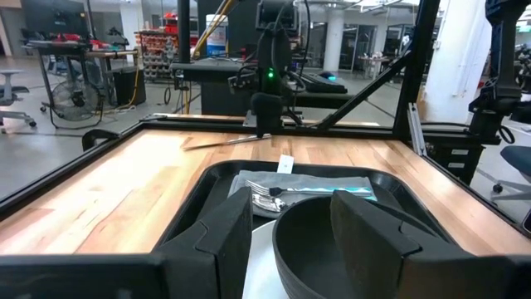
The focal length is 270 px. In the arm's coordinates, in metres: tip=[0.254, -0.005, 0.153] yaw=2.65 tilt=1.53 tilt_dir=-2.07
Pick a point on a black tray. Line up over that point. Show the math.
Black tray: pixel (209, 192)
Where the gripper would land: below the picture
Offset right in the picture ≈ -0.106 m
Offset up in the picture ≈ 0.320 m
Picture right, in the arm's axes = (cos(yaw), sin(yaw)) = (cos(2.65), sin(2.65)) = (-0.882, 0.472)
Picture up, in the arm's axes = (-sin(yaw), cos(yaw)) = (-0.472, -0.882)
Move = offset right × picture right + offset up × picture up = -0.106 × (-0.882, 0.472) + 0.320 × (-0.472, -0.882) = (-0.058, -0.332) m
Target = tip + move = (0.254, -0.005) + (-0.058, -0.332) = (0.196, -0.337) m
Length of the move = √((-0.058)² + (-0.332)²) = 0.337 m
Lined up before the move (within 0.02 m)? 0.337 ≥ 0.02, so no
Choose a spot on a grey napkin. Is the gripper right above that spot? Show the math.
Grey napkin: pixel (270, 179)
Where the gripper would land: below the picture
Offset right in the picture ≈ 0.001 m
Offset up in the picture ≈ 0.334 m
Picture right, in the arm's axes = (cos(yaw), sin(yaw)) = (cos(2.65), sin(2.65)) = (-0.882, 0.472)
Picture up, in the arm's axes = (-sin(yaw), cos(yaw)) = (-0.472, -0.882)
Move = offset right × picture right + offset up × picture up = 0.001 × (-0.882, 0.472) + 0.334 × (-0.472, -0.882) = (-0.159, -0.294) m
Target = tip + move = (0.254, -0.005) + (-0.159, -0.294) = (0.095, -0.299) m
Length of the move = √((-0.159)² + (-0.294)²) = 0.334 m
Lined up (within 0.02 m)? 0.334 ≥ 0.02, so no
